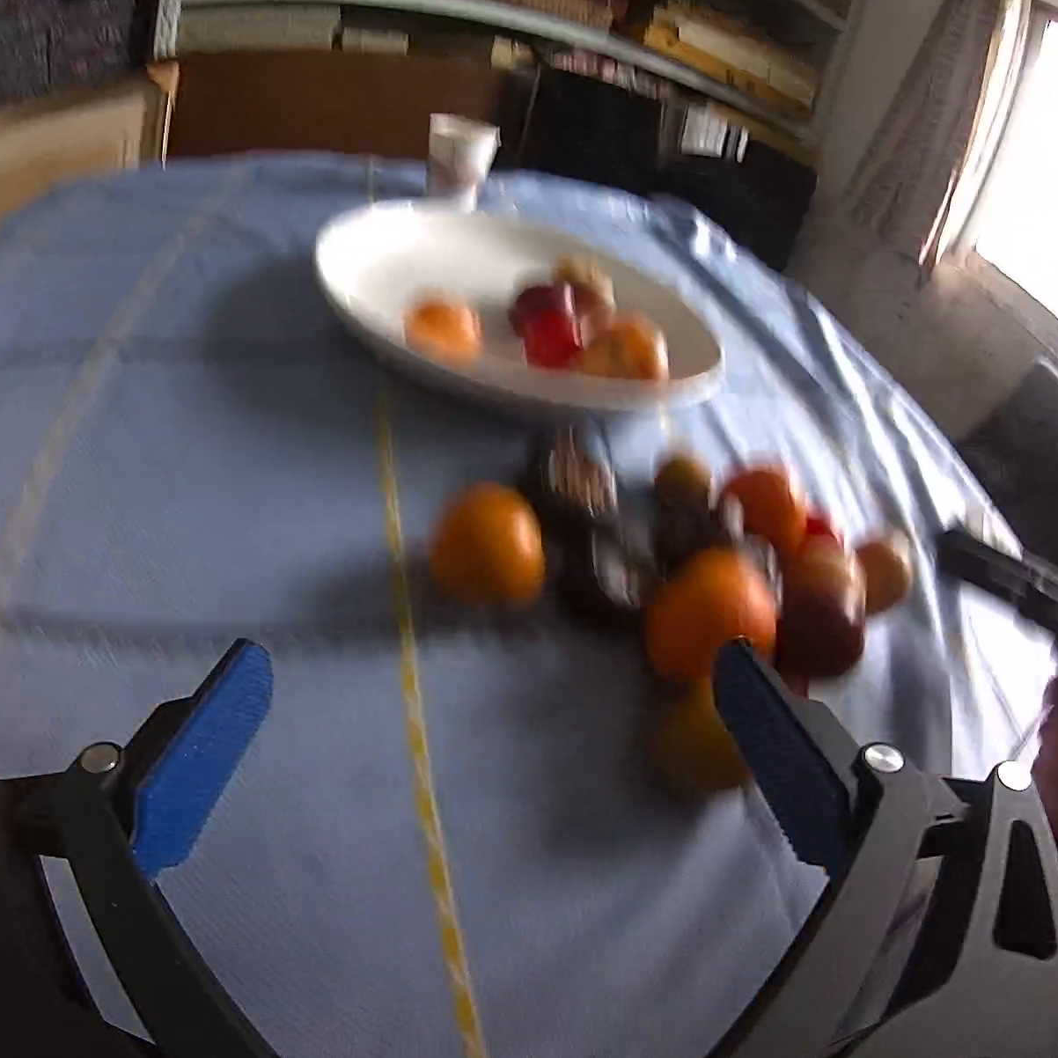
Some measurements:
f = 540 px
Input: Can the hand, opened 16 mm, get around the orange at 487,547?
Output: no
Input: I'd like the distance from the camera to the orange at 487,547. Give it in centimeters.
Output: Somewhere near 16.8 cm.
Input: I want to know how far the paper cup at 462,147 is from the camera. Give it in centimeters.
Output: 45.0 cm from the camera.
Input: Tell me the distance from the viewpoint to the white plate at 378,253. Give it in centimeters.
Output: The white plate at 378,253 sits about 33.2 cm away.
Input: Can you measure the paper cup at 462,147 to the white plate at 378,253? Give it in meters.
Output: Around 0.218 m.
